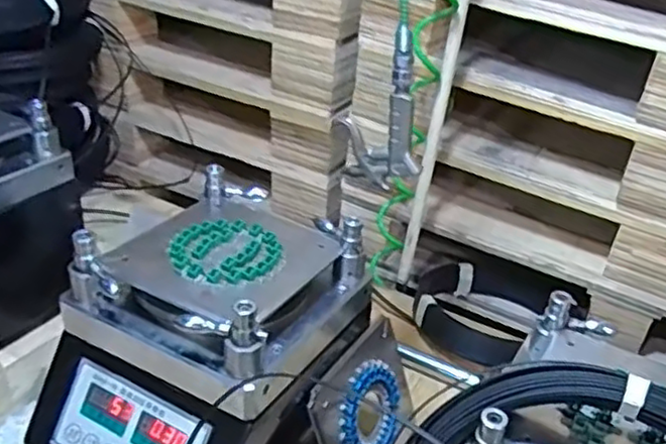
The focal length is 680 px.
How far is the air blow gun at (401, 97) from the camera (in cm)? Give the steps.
Opposite edges: (398, 24), (406, 181)
Real size ~ 16.8 cm
Apparent size = sqrt((406 - 398)**2 + (181 - 24)**2) = 157 px
Distance = focal length * real size / apparent size = 680 * 16.8 / 157 = 72.8 cm
